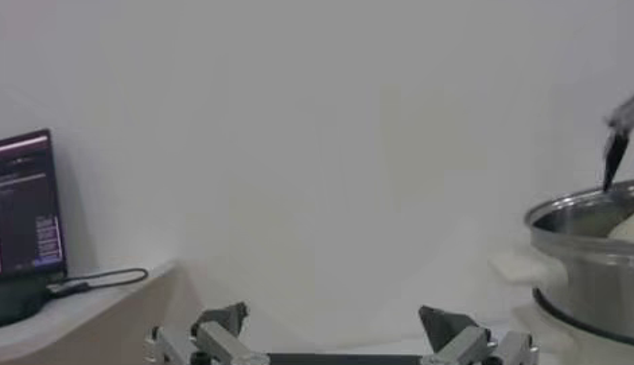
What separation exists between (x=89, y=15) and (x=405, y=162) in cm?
59.2

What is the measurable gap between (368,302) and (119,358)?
465 millimetres

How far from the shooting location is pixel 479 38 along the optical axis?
686 millimetres

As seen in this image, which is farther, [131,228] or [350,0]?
[131,228]

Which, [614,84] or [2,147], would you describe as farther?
[2,147]

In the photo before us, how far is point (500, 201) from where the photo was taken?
69.5 cm

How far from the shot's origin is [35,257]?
2.422 ft

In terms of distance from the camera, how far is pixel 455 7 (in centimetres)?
68.8

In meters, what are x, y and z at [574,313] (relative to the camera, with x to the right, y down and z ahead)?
(0.204, 0.103, 0.344)

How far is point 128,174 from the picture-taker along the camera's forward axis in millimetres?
772

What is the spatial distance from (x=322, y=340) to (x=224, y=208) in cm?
27.9

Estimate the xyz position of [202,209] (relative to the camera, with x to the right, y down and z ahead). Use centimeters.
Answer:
(-19.6, 4.7, 75.9)

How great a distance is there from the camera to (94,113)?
775mm

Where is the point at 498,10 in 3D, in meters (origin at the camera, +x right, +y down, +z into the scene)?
(0.275, -0.260, 0.679)

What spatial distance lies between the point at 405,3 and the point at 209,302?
0.589 m

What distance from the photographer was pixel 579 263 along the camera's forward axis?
32.5cm

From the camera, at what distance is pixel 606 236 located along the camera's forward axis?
46.9 cm

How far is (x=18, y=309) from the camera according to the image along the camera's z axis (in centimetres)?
50.7

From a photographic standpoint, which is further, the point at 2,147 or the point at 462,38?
the point at 2,147

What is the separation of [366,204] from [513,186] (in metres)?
0.230

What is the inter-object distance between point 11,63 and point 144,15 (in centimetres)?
26.5
